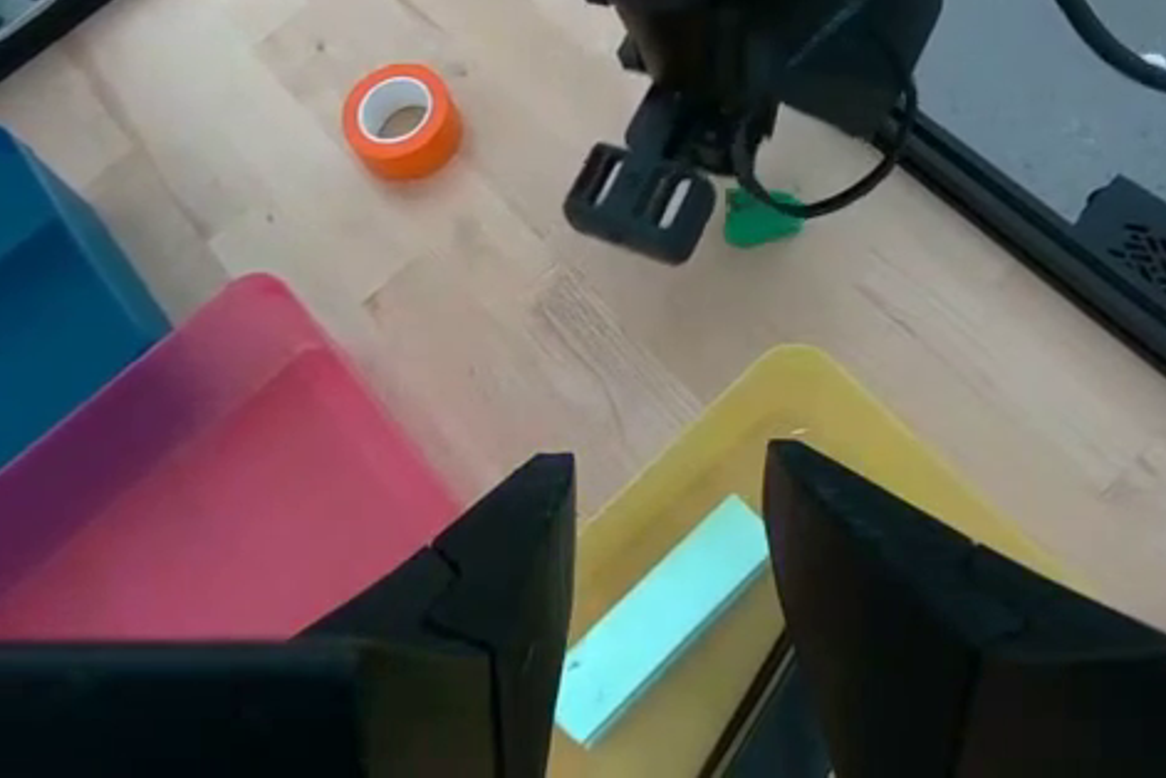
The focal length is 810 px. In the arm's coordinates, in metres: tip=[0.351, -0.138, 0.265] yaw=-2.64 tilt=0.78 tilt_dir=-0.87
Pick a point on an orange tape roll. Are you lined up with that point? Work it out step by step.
Orange tape roll: at (402, 87)
Spot straight below the gripper: (730, 608)
Error right in the image ≈ -0.164 m
Error up in the image ≈ 0.277 m
Image right, in the arm's axes = (cos(yaw), sin(yaw)) = (cos(-2.64), sin(-2.64)) = (-0.877, -0.481)
Image up, in the arm's axes = (-sin(yaw), cos(yaw)) = (0.481, -0.877)
Move = error right × image right + error up × image up = -0.164 × (-0.877, -0.481) + 0.277 × (0.481, -0.877) = (0.277, -0.164) m
New position = tip + move = (0.351, -0.138) + (0.277, -0.164) = (0.628, -0.302) m
Distance to move = √(0.277² + (-0.164)²) = 0.322 m
Lined up (within 0.02 m)? 0.322 ≥ 0.02, so no
